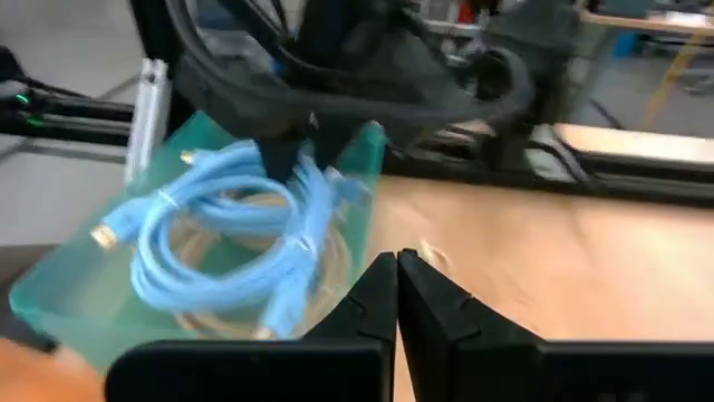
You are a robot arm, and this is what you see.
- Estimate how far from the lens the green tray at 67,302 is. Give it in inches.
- About 8.8 inches
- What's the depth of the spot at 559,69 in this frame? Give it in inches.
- About 12.4 inches
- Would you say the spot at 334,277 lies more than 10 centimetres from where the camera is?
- Yes
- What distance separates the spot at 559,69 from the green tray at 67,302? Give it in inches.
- About 16.3 inches
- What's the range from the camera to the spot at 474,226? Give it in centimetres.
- About 35.3 centimetres
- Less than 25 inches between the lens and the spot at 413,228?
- Yes
